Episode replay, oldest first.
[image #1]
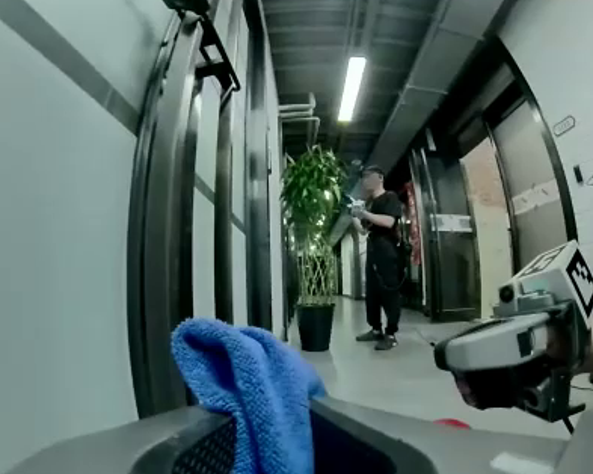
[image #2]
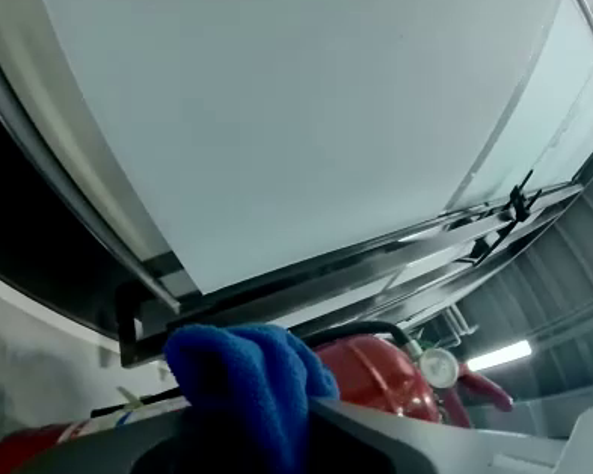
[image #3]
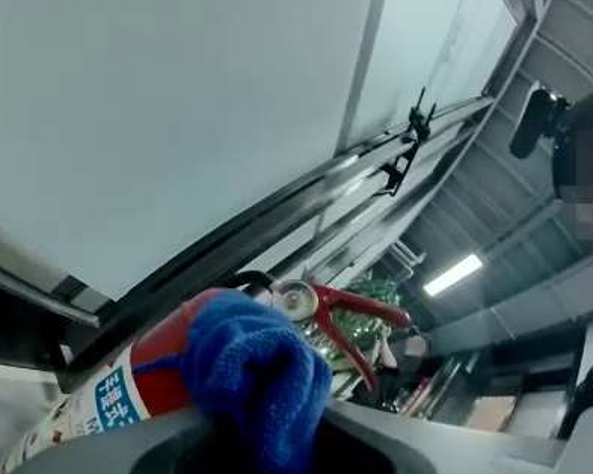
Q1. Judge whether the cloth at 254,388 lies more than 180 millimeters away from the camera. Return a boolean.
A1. false

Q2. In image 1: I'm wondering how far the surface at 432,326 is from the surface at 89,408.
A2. 3249 millimeters

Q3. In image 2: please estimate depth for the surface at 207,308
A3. 387 millimeters

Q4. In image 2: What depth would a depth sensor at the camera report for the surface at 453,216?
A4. 582 millimeters

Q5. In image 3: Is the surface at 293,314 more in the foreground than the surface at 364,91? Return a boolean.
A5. true

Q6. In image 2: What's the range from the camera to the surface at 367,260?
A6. 446 millimeters

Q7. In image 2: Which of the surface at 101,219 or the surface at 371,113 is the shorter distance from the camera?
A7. the surface at 101,219

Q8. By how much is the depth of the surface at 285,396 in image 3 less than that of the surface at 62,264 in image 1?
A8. 104 millimeters

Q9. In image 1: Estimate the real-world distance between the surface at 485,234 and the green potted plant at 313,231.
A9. 2717 millimeters

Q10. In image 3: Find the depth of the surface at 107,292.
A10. 317 millimeters

